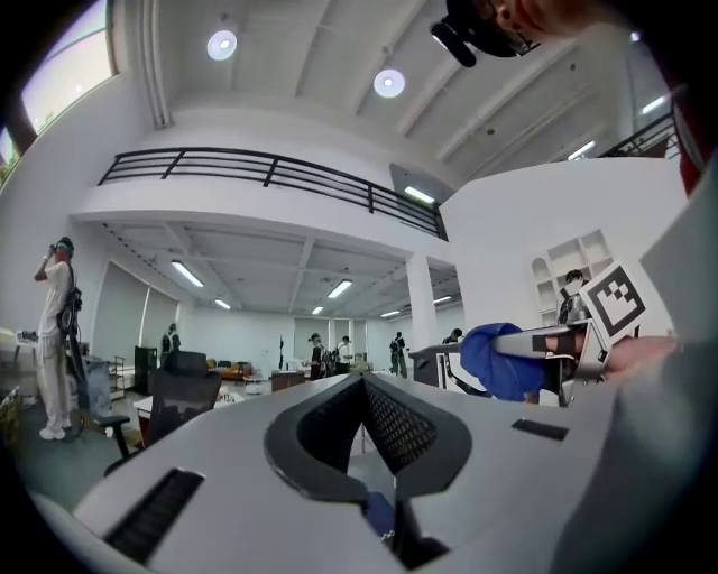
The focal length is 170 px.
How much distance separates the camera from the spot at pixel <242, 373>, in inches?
166.7 inches, roughly.

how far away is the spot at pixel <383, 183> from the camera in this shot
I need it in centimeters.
Maybe 294.6 centimeters.

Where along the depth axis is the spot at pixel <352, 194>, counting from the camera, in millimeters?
I'd say 2343 millimeters.

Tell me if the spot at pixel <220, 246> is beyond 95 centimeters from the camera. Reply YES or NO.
YES

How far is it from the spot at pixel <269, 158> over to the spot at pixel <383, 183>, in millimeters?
Straight line: 2031 millimeters.

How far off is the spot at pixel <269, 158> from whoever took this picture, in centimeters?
192.5 centimeters, roughly.

